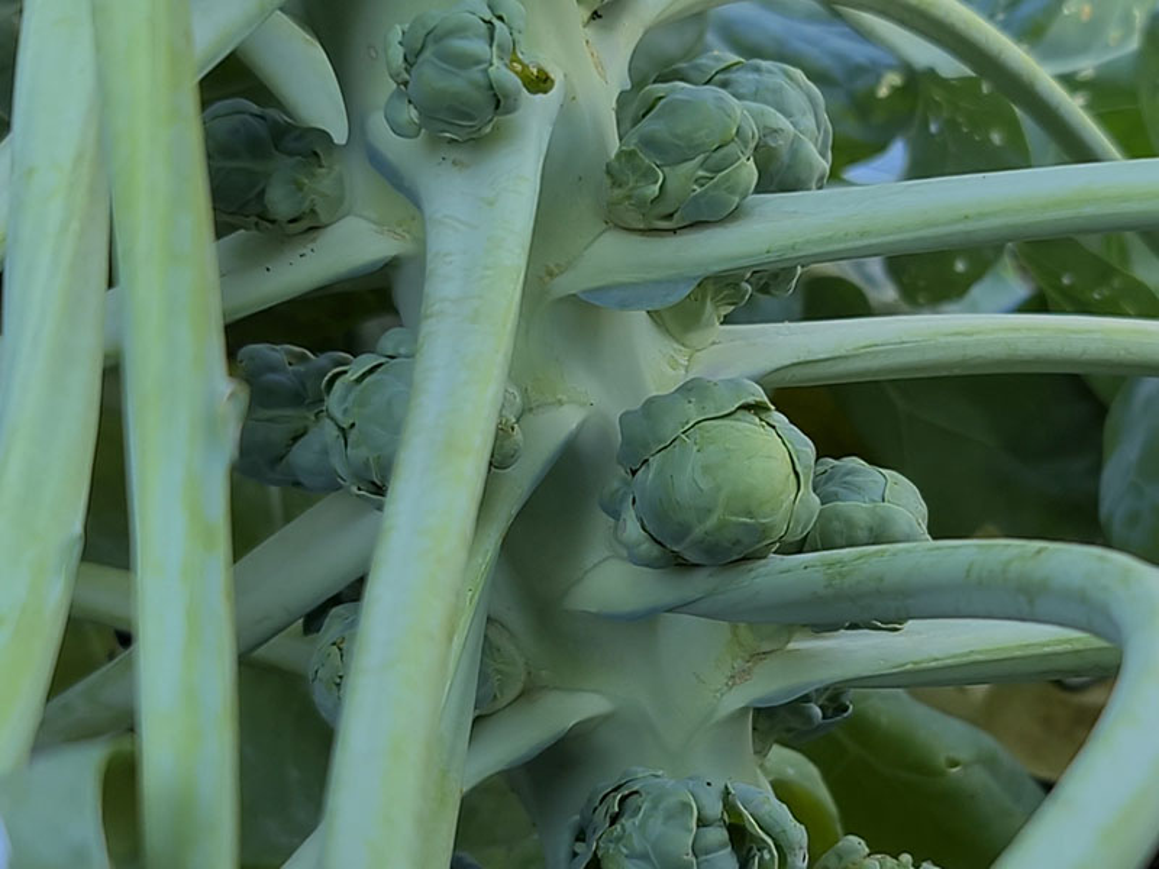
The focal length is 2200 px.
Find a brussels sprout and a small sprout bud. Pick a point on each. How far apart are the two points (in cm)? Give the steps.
Brussels sprout: pixel (709, 477), depth ≈ 33.9 cm
Small sprout bud: pixel (271, 170), depth ≈ 36.6 cm
Offset across the image ≈ 8.7 cm
Depth offset = 36.6 - 33.9 = 2.7 cm
Total distance = sqrt(offset across the image^2 + depth offset^2) = sqrt(8.7^2 + 2.7^2) = 9.1 cm
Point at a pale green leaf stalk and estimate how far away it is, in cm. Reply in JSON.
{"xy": [297, 74], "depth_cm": 42.4}
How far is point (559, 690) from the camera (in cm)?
37.7
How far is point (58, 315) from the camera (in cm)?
27.9
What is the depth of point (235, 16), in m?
0.318
